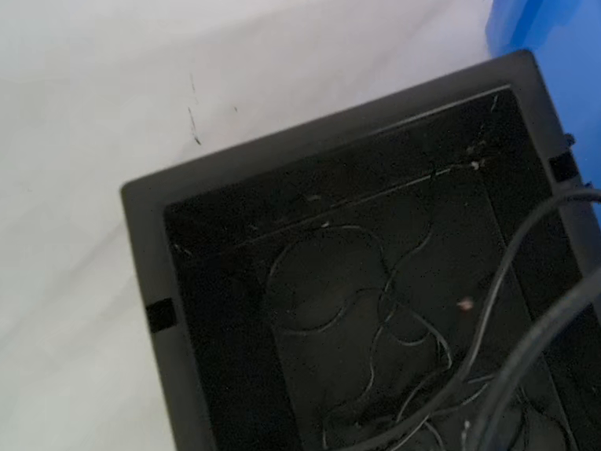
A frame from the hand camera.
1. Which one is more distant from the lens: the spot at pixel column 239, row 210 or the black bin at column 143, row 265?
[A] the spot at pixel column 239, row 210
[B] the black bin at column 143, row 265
[A] the spot at pixel column 239, row 210
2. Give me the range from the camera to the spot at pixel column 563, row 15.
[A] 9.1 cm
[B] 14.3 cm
[B] 14.3 cm
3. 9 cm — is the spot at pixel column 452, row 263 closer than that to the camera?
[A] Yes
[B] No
[B] No
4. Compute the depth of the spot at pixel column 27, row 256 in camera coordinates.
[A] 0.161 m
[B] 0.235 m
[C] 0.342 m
[B] 0.235 m
